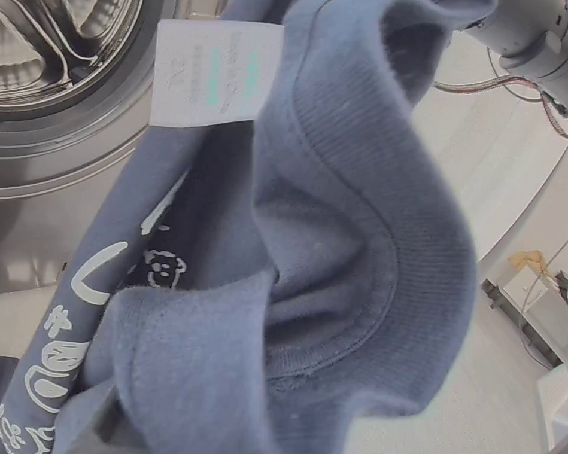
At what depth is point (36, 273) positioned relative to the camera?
39.4 centimetres

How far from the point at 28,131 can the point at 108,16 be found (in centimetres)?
36.6

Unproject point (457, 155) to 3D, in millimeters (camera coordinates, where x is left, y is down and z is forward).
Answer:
(-1317, -466, 2258)

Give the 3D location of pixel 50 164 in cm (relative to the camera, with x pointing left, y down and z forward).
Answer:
(27.0, -6.6, 28.9)

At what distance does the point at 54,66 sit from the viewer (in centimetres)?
42.3

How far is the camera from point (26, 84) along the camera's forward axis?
0.397 metres

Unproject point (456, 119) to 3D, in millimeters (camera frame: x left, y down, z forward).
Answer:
(-1309, -710, 2180)

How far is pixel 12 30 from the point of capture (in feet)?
1.015

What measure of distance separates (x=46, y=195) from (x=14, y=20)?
0.332 m

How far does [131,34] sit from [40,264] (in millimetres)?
373

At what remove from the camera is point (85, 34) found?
0.433 m

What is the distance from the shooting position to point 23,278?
0.378 metres

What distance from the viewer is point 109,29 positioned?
458mm

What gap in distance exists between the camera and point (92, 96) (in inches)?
11.84

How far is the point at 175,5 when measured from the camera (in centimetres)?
26.5

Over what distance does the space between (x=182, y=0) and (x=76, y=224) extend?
34.1cm
